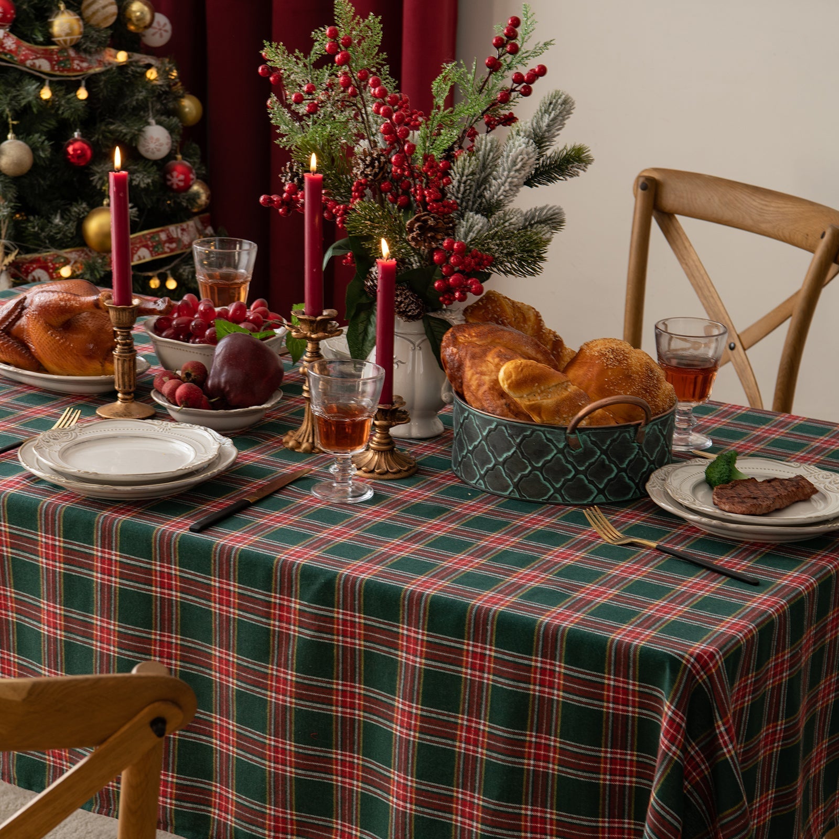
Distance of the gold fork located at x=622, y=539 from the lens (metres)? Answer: 2.059 metres
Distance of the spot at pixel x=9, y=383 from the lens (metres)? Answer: 2.557 metres
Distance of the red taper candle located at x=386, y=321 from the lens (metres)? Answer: 2.179 metres
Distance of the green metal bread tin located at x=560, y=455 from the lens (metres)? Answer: 2.128 metres
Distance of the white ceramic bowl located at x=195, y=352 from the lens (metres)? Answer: 2.468 metres
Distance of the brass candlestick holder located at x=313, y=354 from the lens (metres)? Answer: 2.337 metres
